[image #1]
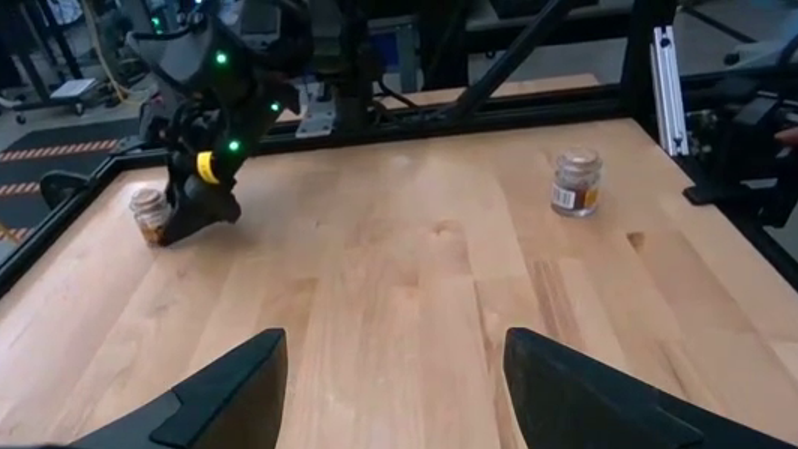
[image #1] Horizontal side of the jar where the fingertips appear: left
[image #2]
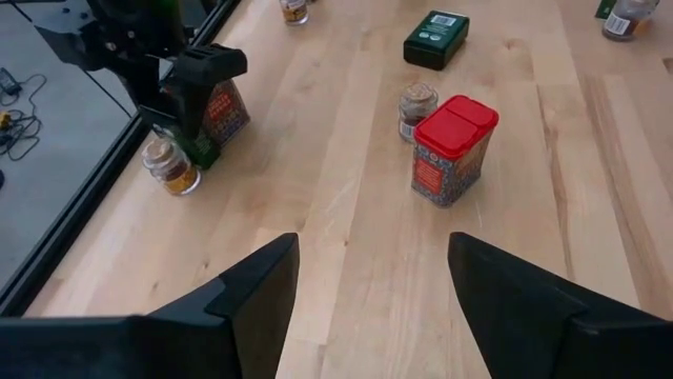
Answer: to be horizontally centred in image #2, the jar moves right.
